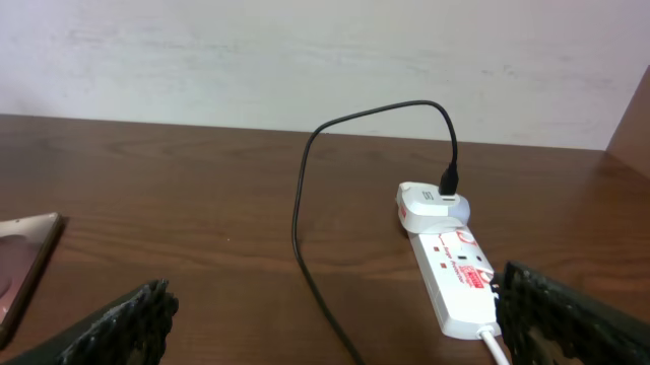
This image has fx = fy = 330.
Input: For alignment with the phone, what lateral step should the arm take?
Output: left by 29.8 cm
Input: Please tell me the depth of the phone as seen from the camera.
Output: 32.9 cm
